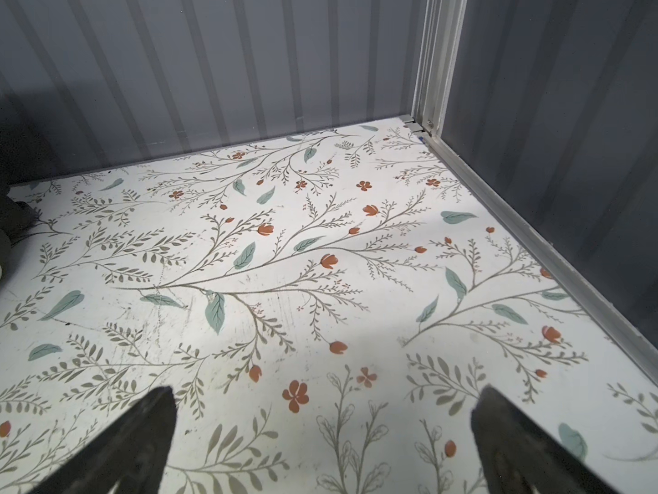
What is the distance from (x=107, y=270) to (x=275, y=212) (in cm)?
15.8

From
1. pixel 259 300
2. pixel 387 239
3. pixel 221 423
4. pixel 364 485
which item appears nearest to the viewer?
pixel 364 485

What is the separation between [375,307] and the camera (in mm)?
235

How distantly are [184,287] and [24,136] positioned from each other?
338mm

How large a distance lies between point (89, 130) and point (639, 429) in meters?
0.58

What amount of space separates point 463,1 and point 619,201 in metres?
0.28

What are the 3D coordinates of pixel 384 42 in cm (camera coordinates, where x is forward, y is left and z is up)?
(40.9, -7.5, 26.5)

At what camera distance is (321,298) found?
24.2 centimetres

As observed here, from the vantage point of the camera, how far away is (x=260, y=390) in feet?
0.66

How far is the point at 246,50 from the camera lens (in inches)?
14.82

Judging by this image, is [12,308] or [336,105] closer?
[12,308]

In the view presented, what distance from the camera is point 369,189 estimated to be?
0.33m

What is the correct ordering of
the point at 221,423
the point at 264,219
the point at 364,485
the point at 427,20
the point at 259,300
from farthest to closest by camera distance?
the point at 427,20 → the point at 264,219 → the point at 259,300 → the point at 221,423 → the point at 364,485

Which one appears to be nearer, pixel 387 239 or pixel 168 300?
pixel 168 300

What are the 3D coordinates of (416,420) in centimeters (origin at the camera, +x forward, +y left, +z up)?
(18.4, -5.0, -9.4)

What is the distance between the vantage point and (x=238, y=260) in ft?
0.90

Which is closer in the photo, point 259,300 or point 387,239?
point 259,300

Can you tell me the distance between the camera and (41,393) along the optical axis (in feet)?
0.67

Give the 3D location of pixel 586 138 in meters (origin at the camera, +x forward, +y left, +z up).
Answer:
(0.264, -0.223, 0.089)

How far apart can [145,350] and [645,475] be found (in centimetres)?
30.0

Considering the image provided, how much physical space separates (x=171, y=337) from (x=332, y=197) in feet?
0.62

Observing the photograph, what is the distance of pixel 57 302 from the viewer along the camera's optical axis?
0.831ft

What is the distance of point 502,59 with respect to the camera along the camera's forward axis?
330 millimetres
